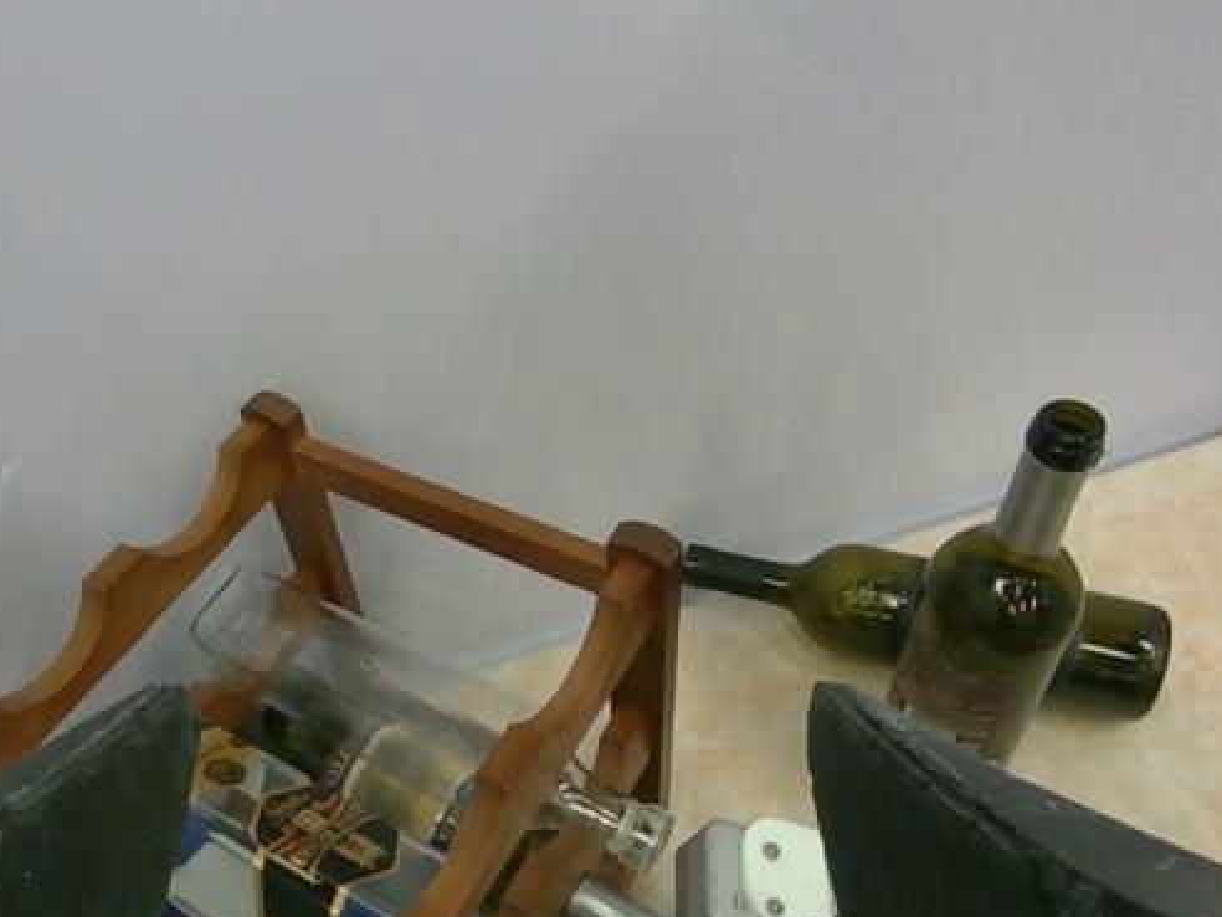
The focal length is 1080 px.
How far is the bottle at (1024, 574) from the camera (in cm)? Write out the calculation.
True span ≈ 6.7 cm
Opposite edges: (951, 537), (1084, 605)
Span in the image = √((1084 - 951)² + (605 - 537)²) = 149 px
Depth = focal length × true span / span in the image = 1080 × 6.7 / 149 = 48.6 cm
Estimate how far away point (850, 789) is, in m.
0.13
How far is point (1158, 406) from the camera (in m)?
0.80
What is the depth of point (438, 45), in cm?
45.9
